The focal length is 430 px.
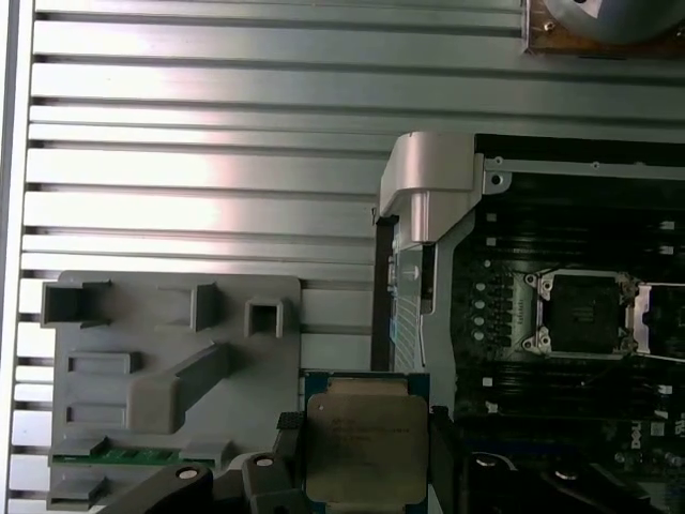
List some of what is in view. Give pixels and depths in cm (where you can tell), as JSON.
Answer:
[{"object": "green memory stick", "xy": [108, 454], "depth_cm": 35.9}, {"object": "cpu", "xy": [366, 443], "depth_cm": 14.9}, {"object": "grey plastic tray", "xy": [162, 364]}]

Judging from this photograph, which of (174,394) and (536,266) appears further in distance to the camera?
(536,266)

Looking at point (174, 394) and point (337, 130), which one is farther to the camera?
point (337, 130)

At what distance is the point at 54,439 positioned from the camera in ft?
1.230

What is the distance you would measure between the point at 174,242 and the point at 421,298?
25.2 cm

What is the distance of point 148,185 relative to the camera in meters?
0.388

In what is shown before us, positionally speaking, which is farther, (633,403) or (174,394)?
(633,403)

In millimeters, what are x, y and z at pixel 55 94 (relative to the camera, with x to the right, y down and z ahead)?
(-266, -155, 391)

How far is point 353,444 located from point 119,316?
1.004ft

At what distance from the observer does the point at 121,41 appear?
0.392m

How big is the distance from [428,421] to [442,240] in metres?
0.105

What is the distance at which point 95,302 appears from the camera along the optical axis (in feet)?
1.240

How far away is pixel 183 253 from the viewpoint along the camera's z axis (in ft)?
1.267

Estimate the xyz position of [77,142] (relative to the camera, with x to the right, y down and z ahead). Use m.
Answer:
(-0.244, -0.110, 0.390)

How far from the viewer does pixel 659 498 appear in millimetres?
362

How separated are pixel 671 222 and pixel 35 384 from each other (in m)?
0.570

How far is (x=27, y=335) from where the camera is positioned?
38.4 cm

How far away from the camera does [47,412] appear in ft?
1.254
